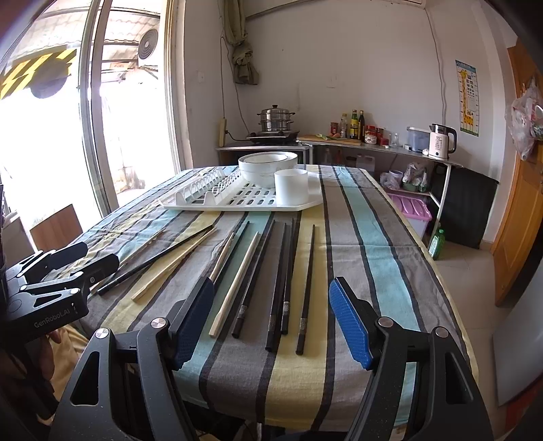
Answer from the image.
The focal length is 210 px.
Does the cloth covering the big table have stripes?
Yes, the tablecloth is striped.

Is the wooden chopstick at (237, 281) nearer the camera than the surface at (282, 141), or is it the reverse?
wooden chopstick at (237, 281)

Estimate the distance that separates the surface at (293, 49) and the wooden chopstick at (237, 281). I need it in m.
2.00

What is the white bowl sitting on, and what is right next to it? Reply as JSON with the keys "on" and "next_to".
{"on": "white rack", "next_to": "white cup-like container"}

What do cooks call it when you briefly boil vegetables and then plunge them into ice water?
Blanching

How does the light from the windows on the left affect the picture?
It is so bright that the view through the windows is mostly washed out to white.

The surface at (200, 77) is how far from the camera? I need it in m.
1.18

